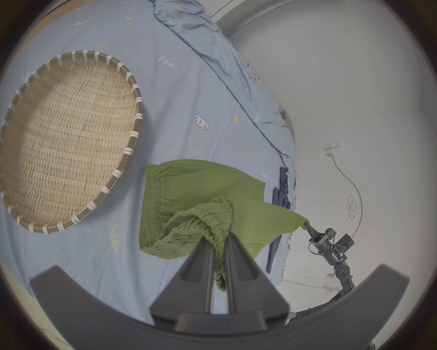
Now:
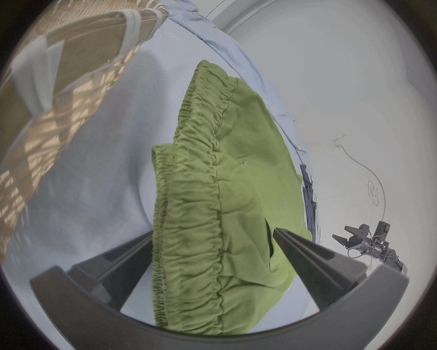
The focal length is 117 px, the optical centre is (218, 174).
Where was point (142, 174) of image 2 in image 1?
[141, 178]
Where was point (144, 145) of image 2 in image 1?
[142, 165]
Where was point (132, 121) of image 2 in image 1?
[137, 155]
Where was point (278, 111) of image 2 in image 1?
[261, 119]
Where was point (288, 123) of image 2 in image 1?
[272, 129]
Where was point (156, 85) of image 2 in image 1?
[147, 128]
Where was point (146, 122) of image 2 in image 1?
[143, 154]
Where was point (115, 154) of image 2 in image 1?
[131, 170]
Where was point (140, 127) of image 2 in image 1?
[140, 157]
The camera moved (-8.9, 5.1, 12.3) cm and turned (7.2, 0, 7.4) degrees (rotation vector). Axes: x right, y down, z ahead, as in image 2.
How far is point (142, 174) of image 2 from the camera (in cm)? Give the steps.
In image 1: (141, 178)
Lens distortion: too large to triangulate
Estimated depth ≈ 7.7 cm
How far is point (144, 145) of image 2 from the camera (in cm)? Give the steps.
In image 1: (142, 165)
Lens distortion: too large to triangulate
Estimated depth ≈ 8.3 cm
